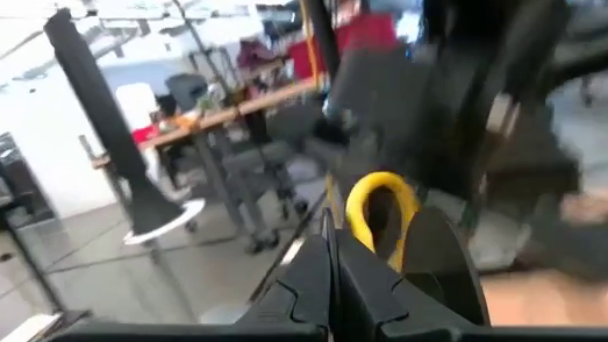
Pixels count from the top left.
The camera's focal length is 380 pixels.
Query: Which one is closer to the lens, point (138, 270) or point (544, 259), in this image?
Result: Point (544, 259)
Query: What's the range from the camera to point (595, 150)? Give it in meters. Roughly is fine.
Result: 2.2 metres
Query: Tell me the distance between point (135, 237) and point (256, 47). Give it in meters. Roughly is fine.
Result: 1.2 metres
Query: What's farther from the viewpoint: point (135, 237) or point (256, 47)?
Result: Point (256, 47)
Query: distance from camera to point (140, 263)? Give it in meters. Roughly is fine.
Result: 3.2 metres
